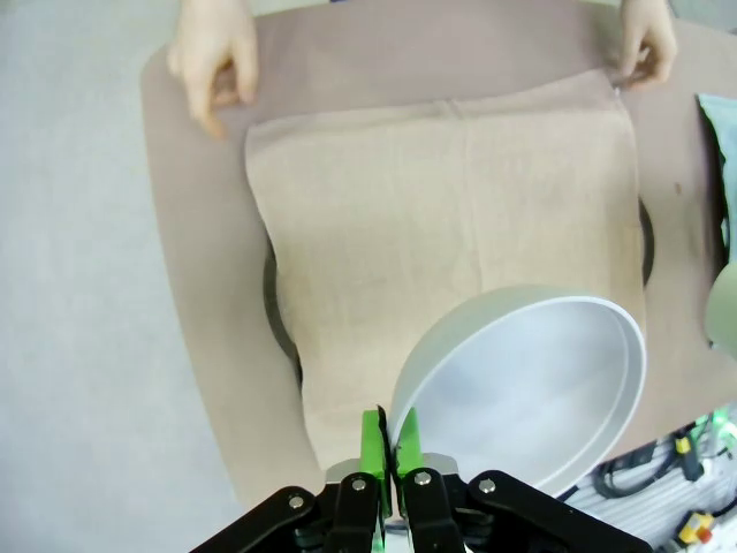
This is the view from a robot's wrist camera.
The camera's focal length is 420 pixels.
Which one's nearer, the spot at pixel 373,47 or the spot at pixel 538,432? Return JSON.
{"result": "spot at pixel 538,432"}
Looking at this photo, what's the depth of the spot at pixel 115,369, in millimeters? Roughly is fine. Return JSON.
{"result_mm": 391}
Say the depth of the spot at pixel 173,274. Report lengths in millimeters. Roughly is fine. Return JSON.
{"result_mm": 383}
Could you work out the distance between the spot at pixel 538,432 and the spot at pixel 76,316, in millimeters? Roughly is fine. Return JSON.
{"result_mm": 438}
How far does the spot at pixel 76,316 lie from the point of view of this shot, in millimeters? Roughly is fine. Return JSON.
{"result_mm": 375}
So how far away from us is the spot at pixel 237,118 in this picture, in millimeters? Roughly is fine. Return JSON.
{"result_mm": 369}
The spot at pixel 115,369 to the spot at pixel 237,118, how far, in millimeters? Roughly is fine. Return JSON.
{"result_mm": 291}
